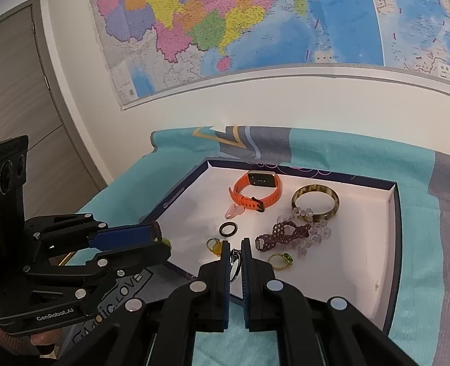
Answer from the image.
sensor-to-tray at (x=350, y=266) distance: 16.2 cm.
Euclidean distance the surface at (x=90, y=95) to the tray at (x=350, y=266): 114.1 cm.
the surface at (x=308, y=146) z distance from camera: 32.0 cm.
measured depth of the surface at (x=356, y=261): 16.2 cm.
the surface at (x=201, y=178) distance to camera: 34.2 cm.
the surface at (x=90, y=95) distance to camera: 79.8 cm.
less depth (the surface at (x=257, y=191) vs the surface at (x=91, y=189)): The surface at (x=257, y=191).
